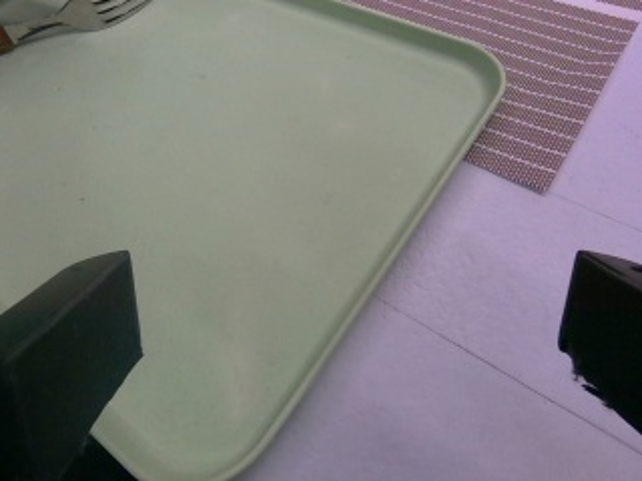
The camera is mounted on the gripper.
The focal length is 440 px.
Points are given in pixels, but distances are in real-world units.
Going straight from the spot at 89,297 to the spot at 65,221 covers 18 cm.
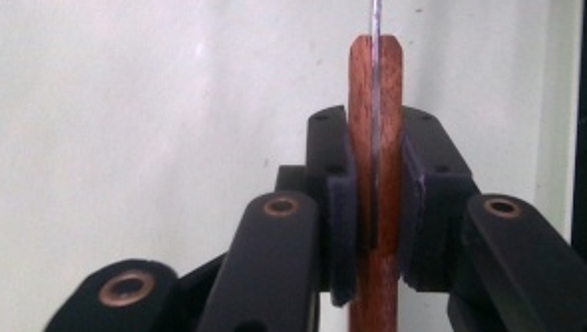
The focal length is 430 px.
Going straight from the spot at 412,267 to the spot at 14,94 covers 18 cm.
